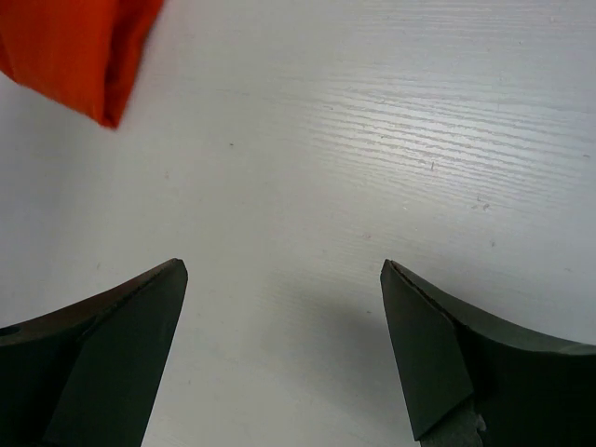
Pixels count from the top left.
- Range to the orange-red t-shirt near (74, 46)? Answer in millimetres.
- Approximately 287 mm.
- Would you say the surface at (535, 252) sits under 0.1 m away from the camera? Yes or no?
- No.
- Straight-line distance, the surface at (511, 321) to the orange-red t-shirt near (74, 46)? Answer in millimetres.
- Approximately 375 mm.
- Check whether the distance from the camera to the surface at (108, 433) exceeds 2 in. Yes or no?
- Yes.
